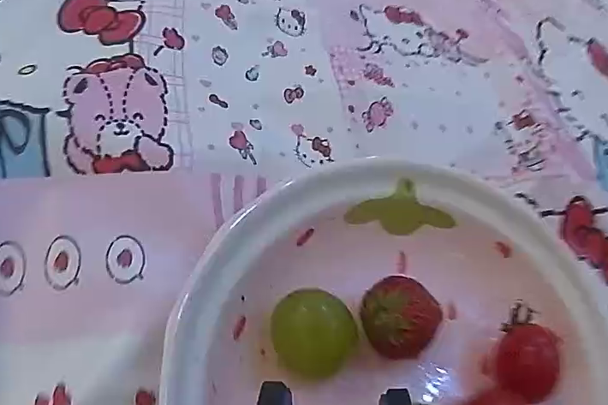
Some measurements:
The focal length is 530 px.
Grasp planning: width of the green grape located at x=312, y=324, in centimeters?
approx. 3.1 centimeters
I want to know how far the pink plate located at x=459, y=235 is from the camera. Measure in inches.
approx. 9.1 inches
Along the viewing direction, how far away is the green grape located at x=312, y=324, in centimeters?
approx. 18.0 centimeters
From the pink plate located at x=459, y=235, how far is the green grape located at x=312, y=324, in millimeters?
approx. 88 millimeters
